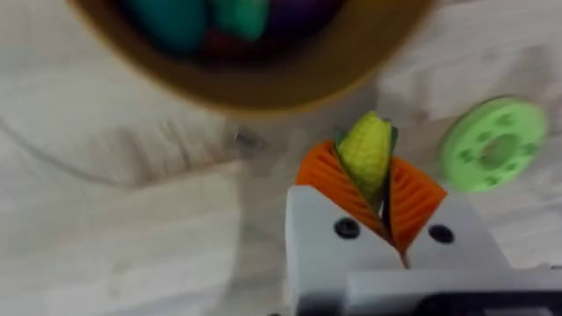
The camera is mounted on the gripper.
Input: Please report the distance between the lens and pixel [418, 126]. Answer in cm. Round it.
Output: Roughly 29 centimeters from the viewpoint.
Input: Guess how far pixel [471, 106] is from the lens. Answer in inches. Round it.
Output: Approximately 11 inches.
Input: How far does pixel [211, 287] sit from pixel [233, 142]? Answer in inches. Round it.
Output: 6 inches
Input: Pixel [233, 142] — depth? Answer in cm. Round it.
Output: Estimated at 26 centimeters.
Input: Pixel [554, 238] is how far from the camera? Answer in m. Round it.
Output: Looks like 0.40 meters.
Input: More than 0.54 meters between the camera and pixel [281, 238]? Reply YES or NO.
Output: NO
